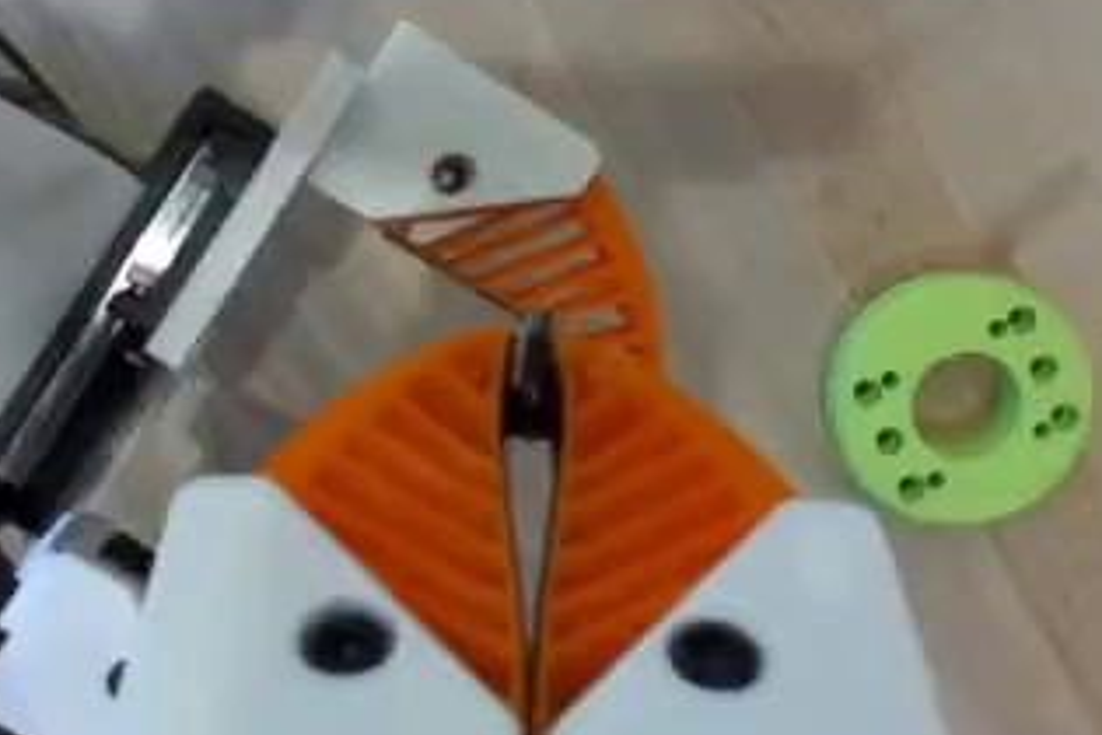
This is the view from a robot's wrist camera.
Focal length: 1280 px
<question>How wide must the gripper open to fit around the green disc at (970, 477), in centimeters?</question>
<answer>9.0</answer>
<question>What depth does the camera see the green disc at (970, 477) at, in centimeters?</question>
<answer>44.2</answer>
